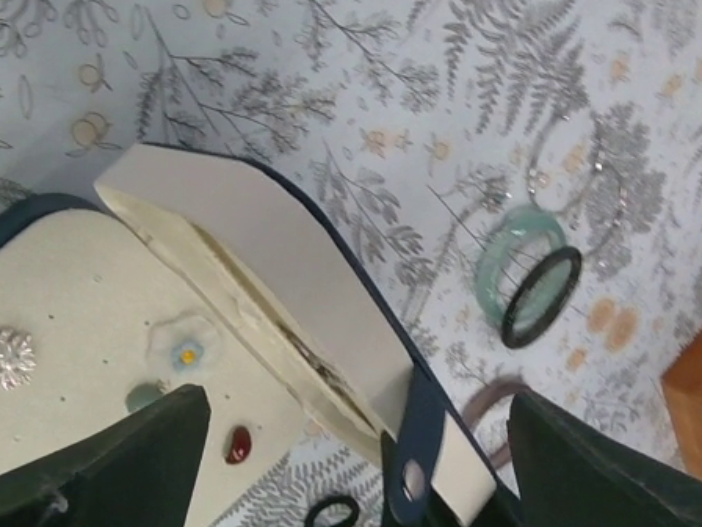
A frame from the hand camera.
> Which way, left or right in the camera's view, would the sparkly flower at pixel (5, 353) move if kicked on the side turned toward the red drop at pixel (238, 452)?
left
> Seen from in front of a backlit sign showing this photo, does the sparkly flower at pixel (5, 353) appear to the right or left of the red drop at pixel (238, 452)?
left
